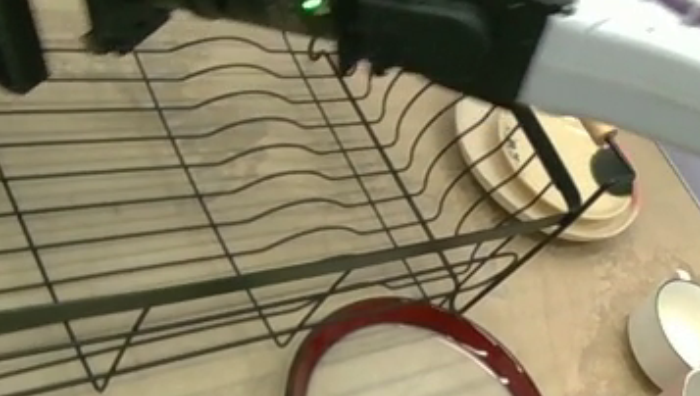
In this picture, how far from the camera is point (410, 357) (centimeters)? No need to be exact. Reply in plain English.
The estimated depth of point (410, 357) from the camera is 61 centimeters.
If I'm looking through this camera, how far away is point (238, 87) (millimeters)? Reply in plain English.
Point (238, 87) sits 735 millimeters from the camera.
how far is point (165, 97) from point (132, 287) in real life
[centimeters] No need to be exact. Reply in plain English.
The straight-line distance between point (132, 287) and point (165, 97) is 18 centimeters.
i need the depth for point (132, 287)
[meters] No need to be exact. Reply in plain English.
The z-distance from the camera to point (132, 287) is 0.58 meters.
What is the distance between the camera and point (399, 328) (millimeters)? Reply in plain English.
From where the picture was taken, point (399, 328) is about 617 millimeters away.
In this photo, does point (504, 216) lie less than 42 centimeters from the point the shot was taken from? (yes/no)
no
